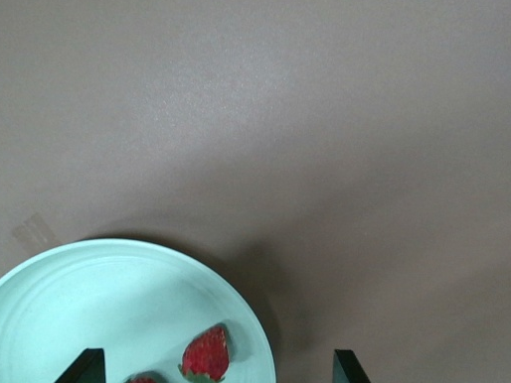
| the mint-green plate seen at (x=42, y=298) from gripper fingertips | 14.6 centimeters |
